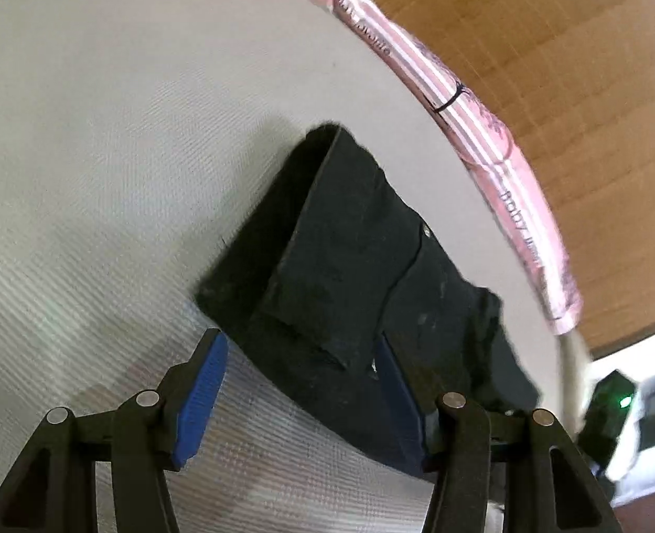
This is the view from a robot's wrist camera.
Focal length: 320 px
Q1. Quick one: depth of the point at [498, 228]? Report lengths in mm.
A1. 557

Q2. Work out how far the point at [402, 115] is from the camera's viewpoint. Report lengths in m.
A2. 0.417

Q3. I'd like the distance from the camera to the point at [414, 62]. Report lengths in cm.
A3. 43.2

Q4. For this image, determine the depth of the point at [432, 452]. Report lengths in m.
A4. 0.068

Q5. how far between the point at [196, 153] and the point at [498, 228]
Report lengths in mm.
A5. 556

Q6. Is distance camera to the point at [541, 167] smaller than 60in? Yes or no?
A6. Yes

